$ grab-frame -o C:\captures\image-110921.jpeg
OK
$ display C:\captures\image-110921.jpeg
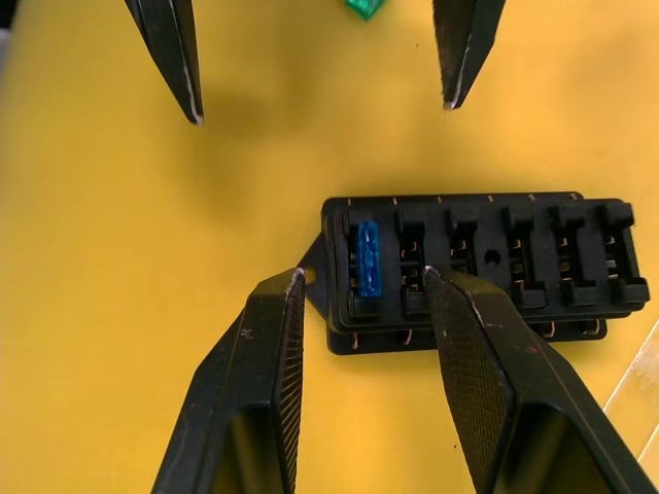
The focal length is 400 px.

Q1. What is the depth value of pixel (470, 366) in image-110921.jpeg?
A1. 7.1 cm

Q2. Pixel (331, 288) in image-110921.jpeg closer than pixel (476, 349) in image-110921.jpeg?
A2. No

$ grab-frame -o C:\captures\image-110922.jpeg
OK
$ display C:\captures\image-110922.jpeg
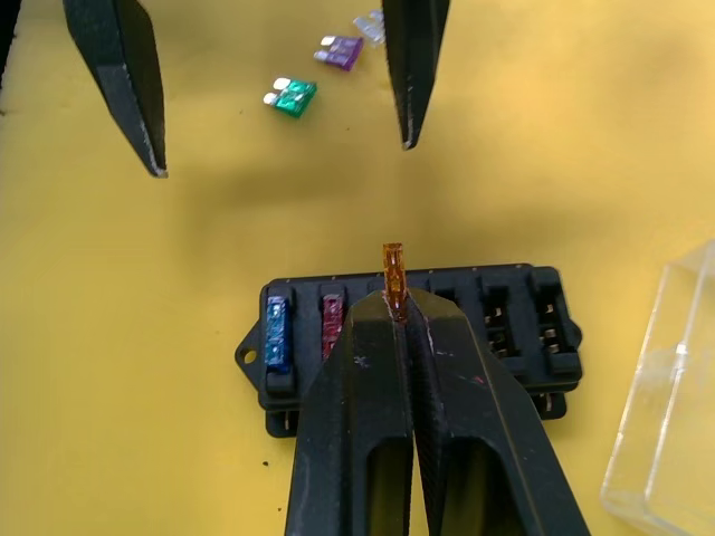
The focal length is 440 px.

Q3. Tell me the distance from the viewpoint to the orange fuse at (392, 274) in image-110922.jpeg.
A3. 10.8 cm

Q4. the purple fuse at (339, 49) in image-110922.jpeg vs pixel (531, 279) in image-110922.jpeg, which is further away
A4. The purple fuse at (339, 49) in image-110922.jpeg

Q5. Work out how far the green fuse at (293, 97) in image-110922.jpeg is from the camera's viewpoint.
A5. 18.2 cm

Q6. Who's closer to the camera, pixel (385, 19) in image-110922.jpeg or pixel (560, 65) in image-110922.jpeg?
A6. Pixel (385, 19) in image-110922.jpeg

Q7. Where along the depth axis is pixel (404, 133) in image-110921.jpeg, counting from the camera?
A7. 14.8 cm

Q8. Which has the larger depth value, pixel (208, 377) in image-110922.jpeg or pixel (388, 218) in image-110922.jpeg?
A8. Pixel (388, 218) in image-110922.jpeg

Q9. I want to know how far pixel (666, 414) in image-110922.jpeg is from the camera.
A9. 13.8 cm

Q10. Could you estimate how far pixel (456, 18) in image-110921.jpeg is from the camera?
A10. 10.5 cm

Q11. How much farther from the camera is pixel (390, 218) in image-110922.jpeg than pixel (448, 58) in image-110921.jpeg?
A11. 5.6 cm

